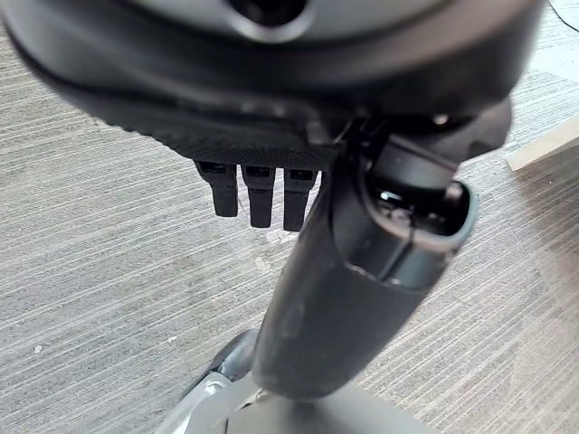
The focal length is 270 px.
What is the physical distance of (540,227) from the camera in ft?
2.904

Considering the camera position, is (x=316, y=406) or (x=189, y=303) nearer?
(x=316, y=406)

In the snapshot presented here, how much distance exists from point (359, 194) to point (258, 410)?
3.84 inches

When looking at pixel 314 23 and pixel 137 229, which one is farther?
pixel 137 229

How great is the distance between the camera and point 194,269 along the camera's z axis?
528 millimetres

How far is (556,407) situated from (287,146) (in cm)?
104.7

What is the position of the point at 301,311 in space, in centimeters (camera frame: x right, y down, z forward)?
(0.0, 2.2, 7.2)

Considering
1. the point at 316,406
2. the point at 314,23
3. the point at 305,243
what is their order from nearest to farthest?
the point at 314,23, the point at 305,243, the point at 316,406

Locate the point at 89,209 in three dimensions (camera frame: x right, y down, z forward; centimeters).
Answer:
(-39.6, -3.6, 51.5)

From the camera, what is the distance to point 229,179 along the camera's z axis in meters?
0.126

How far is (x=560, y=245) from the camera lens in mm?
882

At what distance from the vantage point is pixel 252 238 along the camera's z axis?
0.571 metres

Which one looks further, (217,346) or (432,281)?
(217,346)

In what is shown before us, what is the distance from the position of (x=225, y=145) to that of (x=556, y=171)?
1327mm

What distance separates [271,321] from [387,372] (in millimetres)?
656

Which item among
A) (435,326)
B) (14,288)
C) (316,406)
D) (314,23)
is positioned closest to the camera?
(314,23)

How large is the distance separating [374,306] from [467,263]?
0.842 metres

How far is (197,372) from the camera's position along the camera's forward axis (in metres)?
0.487

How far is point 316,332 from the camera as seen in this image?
2.92 inches

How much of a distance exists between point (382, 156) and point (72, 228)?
619 millimetres

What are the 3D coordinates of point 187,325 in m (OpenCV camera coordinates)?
(-0.207, 0.176, 0.500)

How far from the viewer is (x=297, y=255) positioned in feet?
0.233

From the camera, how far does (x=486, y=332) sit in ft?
2.372
